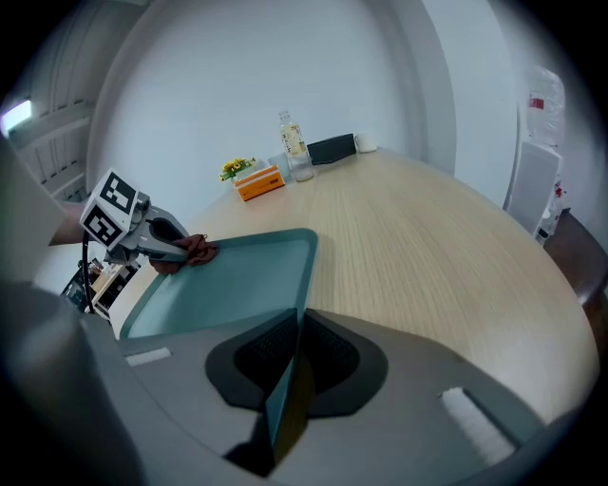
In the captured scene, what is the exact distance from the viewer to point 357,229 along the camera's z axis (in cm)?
18.0

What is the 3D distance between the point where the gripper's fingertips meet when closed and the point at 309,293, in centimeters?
2.6

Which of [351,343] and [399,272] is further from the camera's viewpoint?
[399,272]

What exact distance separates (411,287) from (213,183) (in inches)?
48.58

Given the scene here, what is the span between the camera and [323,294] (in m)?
0.124

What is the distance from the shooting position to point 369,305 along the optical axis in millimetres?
103

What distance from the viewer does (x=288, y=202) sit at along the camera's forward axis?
0.331 m

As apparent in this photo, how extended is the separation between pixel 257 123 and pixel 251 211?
2.214ft

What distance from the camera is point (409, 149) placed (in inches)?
24.77

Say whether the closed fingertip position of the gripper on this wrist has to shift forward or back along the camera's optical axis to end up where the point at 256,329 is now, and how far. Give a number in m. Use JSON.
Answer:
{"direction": "back", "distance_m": 0.032}

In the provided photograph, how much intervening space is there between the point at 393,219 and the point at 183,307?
30.7 centimetres

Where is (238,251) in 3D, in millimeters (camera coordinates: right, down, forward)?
(-99, 15, 208)

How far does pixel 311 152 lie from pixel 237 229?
0.511 metres

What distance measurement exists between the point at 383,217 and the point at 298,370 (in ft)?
0.651

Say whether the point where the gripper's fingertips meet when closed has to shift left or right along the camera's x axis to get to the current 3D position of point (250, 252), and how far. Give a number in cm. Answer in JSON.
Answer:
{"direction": "left", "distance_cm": 6.9}

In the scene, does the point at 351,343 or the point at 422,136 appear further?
the point at 422,136

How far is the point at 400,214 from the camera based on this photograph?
0.576ft

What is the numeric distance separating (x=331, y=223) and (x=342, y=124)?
2.444 ft

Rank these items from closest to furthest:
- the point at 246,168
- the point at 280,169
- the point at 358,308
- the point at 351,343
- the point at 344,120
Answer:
the point at 351,343, the point at 358,308, the point at 280,169, the point at 344,120, the point at 246,168

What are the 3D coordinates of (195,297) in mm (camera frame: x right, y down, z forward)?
(-145, 75, 158)

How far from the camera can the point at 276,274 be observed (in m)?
0.154

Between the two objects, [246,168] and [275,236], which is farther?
[246,168]

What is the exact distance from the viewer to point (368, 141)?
0.538 m

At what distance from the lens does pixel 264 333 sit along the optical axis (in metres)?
0.072

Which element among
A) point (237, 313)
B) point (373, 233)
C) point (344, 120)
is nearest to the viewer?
point (237, 313)

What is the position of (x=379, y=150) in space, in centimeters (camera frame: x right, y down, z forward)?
(35.6, -43.0, 56.3)

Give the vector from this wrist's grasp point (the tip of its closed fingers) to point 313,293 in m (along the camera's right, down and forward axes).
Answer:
(0.016, -0.004, 0.022)
